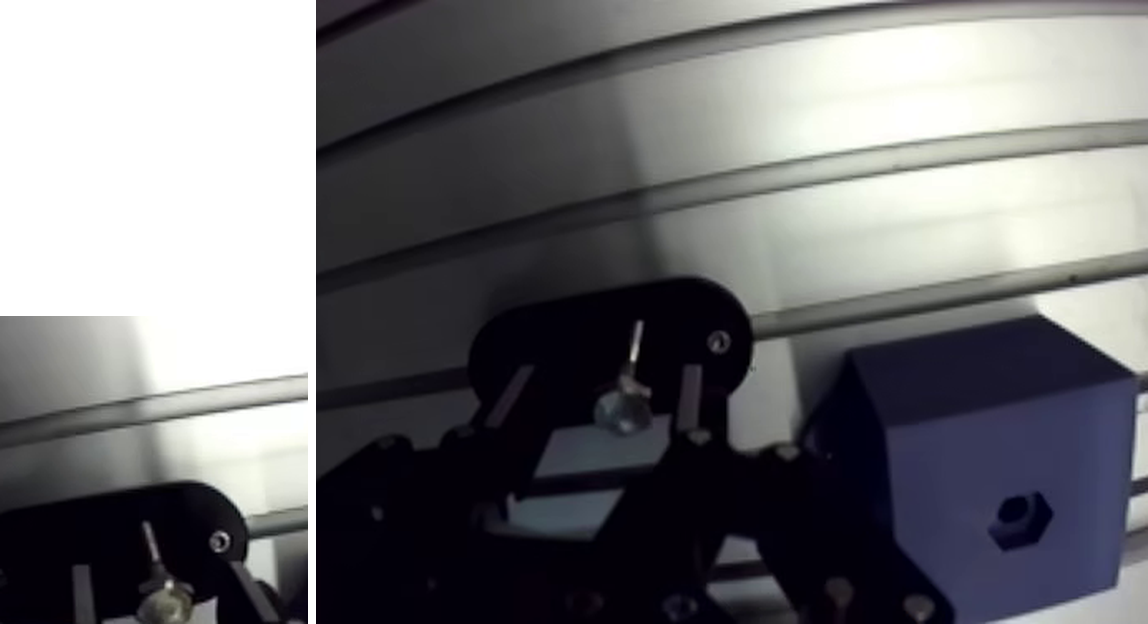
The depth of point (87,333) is 210 mm.
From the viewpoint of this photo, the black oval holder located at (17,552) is 208 mm away.
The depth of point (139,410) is 222 mm.
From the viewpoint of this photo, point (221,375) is 217 mm away.
